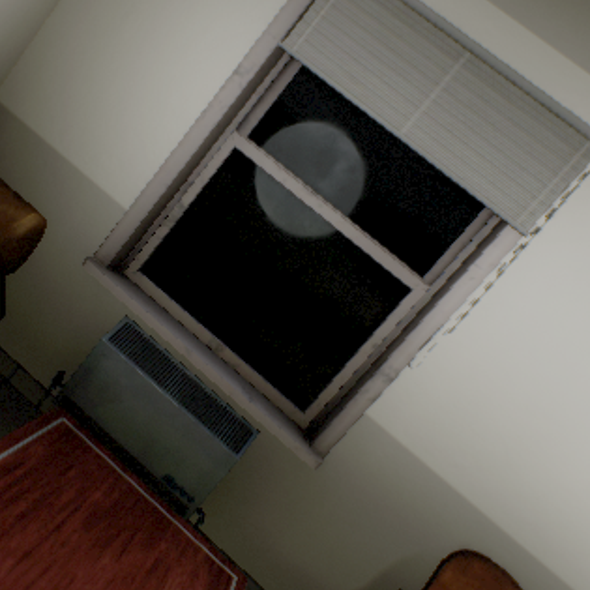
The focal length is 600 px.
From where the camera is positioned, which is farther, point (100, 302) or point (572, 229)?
point (100, 302)

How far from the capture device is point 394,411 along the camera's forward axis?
263cm

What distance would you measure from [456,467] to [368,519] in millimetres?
437

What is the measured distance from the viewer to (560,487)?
2.60 meters

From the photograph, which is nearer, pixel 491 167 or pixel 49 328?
pixel 491 167

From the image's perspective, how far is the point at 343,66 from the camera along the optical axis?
2480mm

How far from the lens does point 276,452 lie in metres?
2.68

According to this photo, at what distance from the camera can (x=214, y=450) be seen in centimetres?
257

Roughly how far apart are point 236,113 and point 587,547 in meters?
2.32

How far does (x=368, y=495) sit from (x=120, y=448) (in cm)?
109

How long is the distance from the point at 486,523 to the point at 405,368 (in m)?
0.72

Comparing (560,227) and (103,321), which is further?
(103,321)

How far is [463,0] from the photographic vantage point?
8.09 ft

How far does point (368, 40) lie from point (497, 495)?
195 centimetres

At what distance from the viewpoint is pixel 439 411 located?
2.61 meters

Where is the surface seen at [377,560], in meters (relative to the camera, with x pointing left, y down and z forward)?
(-0.33, 1.14, 2.69)

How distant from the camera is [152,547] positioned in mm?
1647

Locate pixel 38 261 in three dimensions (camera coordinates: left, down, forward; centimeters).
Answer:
(121, -16, 269)

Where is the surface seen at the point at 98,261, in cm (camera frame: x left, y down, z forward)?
(91, -16, 265)

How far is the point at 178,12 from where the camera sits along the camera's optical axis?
2.55 metres

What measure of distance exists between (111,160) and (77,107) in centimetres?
29
